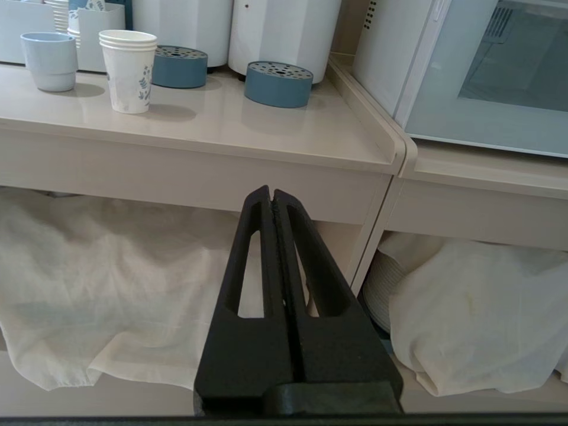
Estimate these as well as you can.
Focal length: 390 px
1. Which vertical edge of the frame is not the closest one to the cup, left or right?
Right.
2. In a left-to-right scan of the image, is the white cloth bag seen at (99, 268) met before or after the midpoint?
Before.
